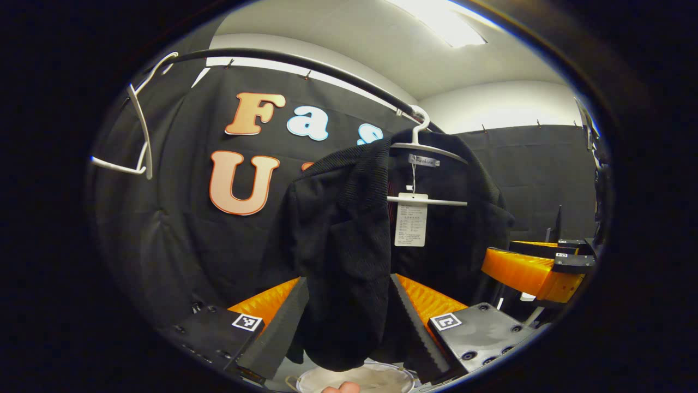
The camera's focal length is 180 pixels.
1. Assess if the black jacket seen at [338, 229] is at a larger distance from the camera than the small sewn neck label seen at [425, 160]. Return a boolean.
false
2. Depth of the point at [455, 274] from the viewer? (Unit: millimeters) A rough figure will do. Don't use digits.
two hundred twenty-two millimetres
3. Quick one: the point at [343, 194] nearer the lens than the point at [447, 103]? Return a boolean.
true
